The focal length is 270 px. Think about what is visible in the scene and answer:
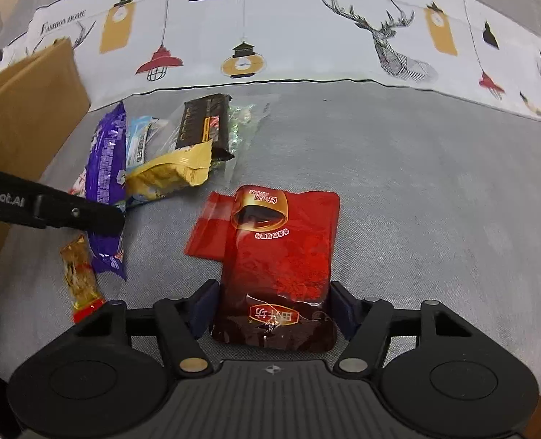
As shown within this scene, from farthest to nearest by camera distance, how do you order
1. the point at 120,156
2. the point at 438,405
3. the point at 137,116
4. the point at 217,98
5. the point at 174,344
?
the point at 137,116 > the point at 217,98 > the point at 120,156 > the point at 174,344 > the point at 438,405

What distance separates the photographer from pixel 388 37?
1.154 feet

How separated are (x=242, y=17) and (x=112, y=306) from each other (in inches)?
17.54

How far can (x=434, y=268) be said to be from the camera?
0.547ft

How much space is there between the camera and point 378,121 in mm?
273

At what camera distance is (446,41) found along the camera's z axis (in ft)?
1.16

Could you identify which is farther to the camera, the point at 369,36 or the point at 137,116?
the point at 369,36

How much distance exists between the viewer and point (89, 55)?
34.0 centimetres

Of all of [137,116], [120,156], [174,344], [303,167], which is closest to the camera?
[174,344]

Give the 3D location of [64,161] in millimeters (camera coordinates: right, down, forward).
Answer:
(-253, -73, 255)

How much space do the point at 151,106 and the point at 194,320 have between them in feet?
1.02

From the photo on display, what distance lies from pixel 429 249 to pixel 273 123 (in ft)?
0.63

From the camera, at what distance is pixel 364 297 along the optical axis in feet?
0.52

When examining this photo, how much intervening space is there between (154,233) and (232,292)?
101mm

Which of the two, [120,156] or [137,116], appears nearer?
[120,156]

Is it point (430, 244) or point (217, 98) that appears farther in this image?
point (217, 98)

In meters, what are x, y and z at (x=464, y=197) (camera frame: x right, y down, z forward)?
(0.182, -0.022, 0.206)

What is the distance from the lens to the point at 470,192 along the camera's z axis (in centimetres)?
20.9

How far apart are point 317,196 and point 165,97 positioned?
0.912 ft

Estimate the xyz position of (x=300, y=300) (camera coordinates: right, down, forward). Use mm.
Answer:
(14, 37, 119)

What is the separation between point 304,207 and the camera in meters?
0.15

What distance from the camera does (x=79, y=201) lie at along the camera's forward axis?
0.13 metres

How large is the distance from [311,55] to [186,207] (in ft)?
0.99
